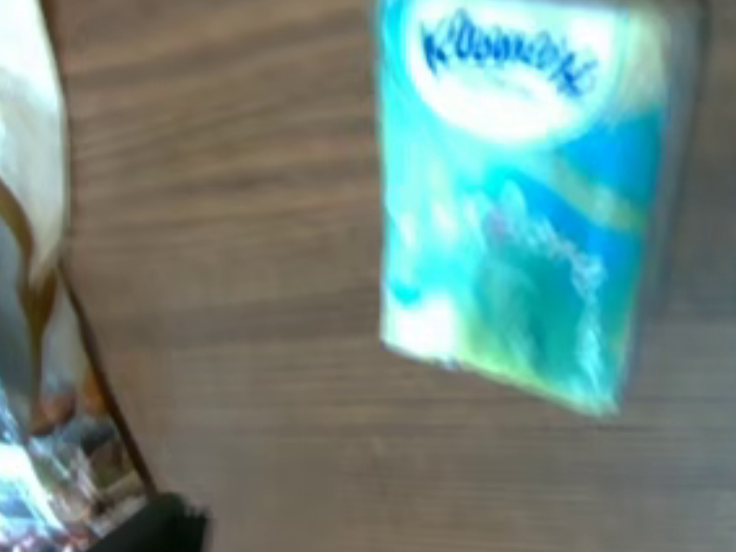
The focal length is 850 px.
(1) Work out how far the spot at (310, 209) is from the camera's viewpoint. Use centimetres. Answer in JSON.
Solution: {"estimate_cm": 20.2}
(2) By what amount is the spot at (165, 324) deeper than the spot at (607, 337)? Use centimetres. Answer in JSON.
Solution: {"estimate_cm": 10.4}
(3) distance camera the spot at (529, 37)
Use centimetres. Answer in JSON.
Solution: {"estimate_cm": 12.8}
